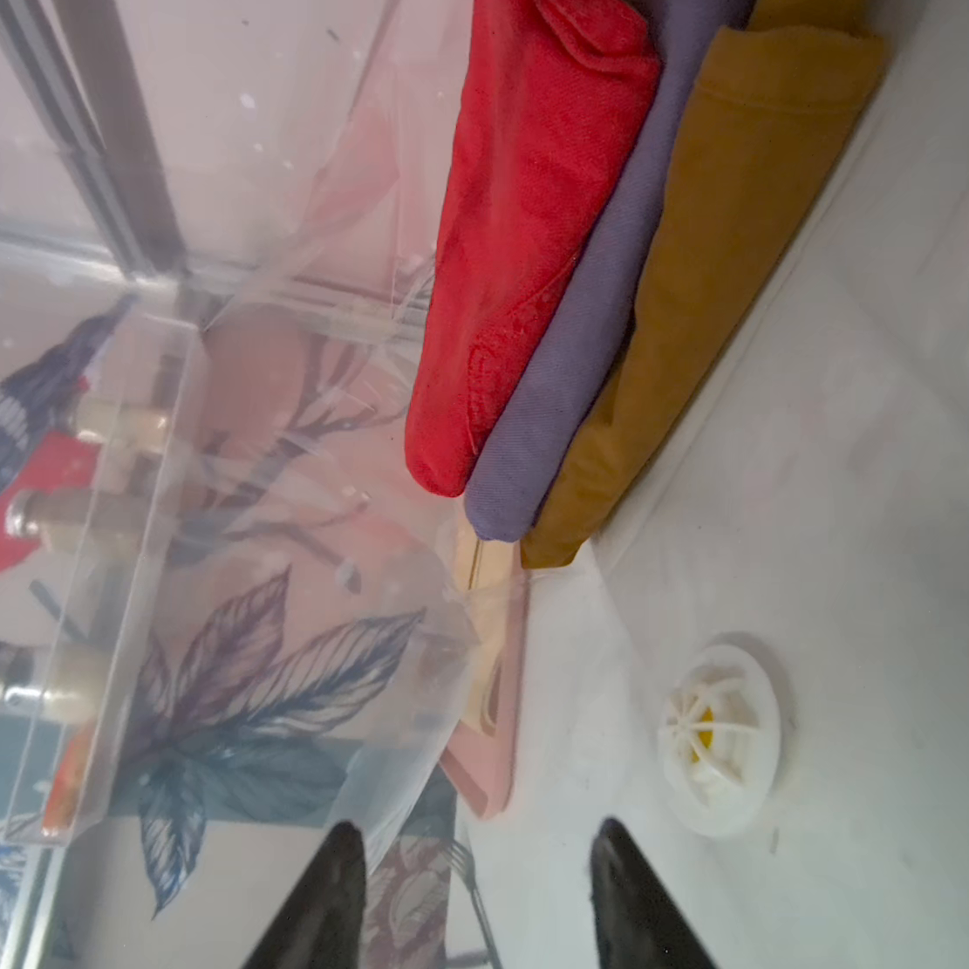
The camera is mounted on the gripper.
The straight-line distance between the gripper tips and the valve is 5.4 in.
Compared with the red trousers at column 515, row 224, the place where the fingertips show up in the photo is lower.
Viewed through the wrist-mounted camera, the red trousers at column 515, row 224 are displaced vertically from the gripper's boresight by 3.1 in up.
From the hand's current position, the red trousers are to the right.
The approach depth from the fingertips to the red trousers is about 8.0 in.
